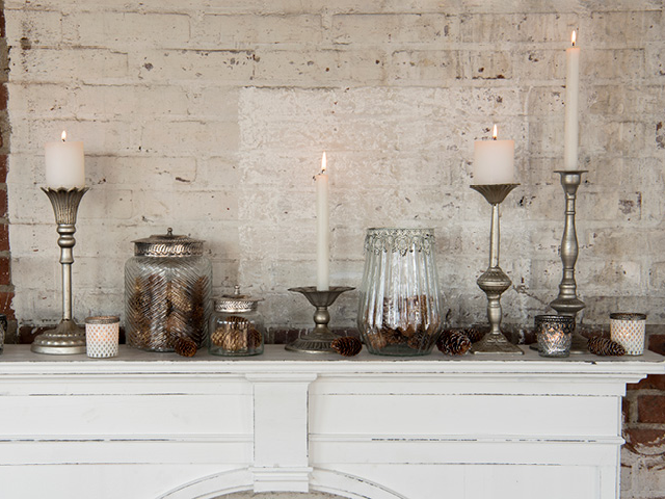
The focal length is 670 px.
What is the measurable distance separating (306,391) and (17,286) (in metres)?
0.62

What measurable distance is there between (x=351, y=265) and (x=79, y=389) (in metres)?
0.55

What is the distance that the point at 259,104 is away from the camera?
1313mm

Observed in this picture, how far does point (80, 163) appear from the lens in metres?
1.23

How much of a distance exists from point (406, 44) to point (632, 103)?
18.0 inches

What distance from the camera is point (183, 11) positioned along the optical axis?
1304 mm

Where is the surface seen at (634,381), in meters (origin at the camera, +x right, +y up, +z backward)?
(0.53, -0.23, -1.17)

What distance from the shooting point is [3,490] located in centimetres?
120

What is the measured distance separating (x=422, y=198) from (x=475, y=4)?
15.4 inches

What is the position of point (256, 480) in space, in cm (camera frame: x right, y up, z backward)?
(-13, -41, -118)

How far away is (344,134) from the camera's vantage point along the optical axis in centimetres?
132

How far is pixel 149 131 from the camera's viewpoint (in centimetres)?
131

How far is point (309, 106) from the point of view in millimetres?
1315

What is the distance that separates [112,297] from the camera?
1.33m

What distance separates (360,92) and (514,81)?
1.00 feet

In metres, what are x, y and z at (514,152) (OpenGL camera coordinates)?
(0.36, 0.19, -1.33)

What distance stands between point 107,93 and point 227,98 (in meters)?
0.23

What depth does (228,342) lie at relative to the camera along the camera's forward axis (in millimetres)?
1170
